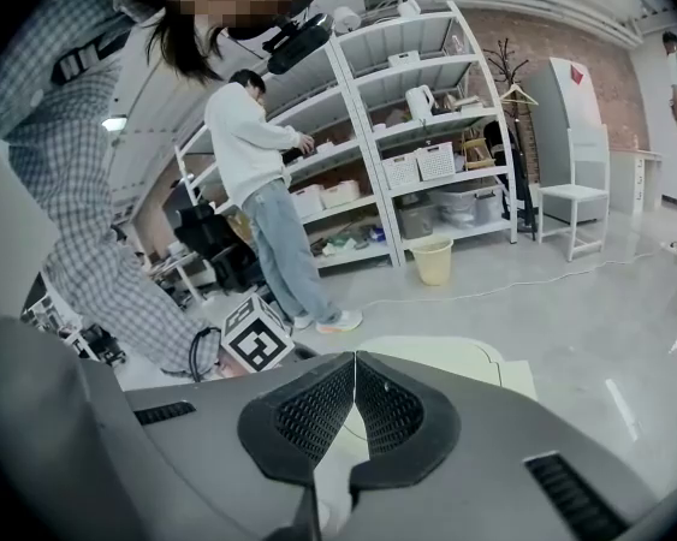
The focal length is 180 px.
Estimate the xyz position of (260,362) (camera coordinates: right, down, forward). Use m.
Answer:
(-0.099, 0.115, 0.208)

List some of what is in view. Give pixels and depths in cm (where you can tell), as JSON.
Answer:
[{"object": "bin lid", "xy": [468, 355]}, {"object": "shelves", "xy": [332, 210], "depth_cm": 142.3}, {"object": "white chair", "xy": [568, 206]}]

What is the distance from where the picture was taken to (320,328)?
1092mm

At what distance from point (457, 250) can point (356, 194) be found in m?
0.988

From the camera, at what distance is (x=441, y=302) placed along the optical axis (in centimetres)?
93.7

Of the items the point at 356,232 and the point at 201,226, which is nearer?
the point at 201,226

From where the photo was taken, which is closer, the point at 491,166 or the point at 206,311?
the point at 491,166

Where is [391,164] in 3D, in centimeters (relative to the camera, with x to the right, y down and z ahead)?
(36.4, -75.2, 113.5)

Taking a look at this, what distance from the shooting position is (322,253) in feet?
5.937

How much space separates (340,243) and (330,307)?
0.895m

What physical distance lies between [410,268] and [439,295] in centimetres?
41.7

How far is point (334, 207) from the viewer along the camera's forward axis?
140.4 centimetres

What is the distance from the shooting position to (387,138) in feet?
3.868

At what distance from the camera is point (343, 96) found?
38.41 inches

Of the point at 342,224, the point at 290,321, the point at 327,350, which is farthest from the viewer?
the point at 342,224

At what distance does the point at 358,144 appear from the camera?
1123 millimetres

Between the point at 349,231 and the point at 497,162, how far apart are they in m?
1.538

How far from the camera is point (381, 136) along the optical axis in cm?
106.2
